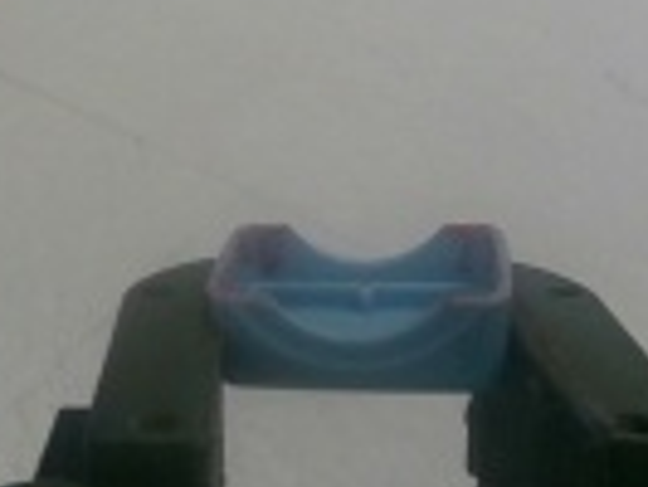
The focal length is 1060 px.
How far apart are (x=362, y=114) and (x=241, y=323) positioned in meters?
0.165

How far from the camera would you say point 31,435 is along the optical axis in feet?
0.550

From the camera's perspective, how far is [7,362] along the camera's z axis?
179 millimetres

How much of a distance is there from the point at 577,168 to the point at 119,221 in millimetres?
98

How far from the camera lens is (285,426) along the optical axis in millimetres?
173

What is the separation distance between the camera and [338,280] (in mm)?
81

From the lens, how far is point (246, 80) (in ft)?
0.806

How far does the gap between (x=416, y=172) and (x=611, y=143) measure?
1.79 inches

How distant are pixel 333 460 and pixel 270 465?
0.010m

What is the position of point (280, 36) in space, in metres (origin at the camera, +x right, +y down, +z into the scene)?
(-0.011, -0.050, 0.261)

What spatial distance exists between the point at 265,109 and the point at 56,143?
4.7 cm

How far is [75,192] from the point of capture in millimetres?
213

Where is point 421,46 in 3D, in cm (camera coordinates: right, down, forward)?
(2.3, -4.8, 26.1)

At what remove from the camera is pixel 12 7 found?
0.262 meters

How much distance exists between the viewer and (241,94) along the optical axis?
24.1 centimetres

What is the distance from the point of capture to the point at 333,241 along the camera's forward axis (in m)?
0.208

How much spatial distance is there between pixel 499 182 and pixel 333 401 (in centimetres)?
7.1

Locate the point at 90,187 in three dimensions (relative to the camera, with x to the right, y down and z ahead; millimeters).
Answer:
(-48, -11, 214)
